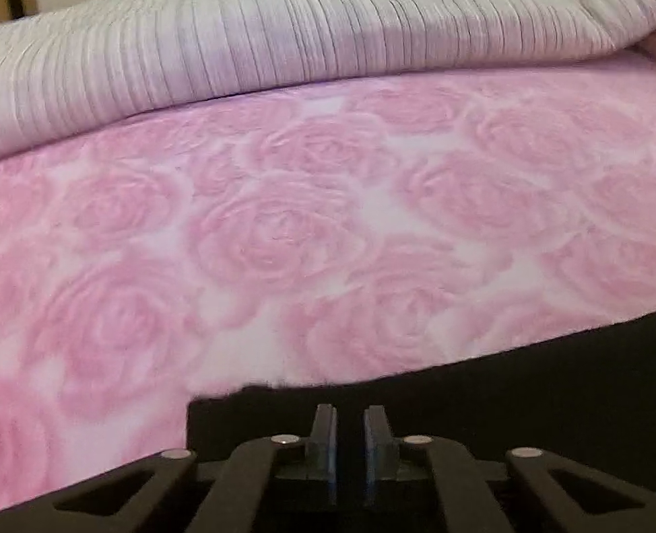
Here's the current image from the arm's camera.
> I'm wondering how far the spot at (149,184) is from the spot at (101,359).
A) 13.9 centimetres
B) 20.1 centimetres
B) 20.1 centimetres
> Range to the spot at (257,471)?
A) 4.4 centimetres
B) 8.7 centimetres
B) 8.7 centimetres
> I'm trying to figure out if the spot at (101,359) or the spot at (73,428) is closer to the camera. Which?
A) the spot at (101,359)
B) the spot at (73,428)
B) the spot at (73,428)
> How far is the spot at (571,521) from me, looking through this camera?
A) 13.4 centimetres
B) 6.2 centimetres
B) 6.2 centimetres
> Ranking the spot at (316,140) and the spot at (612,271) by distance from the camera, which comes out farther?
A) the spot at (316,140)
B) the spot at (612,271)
A) the spot at (316,140)
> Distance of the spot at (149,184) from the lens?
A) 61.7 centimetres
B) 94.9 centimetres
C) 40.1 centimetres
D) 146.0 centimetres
C) 40.1 centimetres
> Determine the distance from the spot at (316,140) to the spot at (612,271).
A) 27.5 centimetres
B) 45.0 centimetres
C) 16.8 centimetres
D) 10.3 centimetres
A) 27.5 centimetres
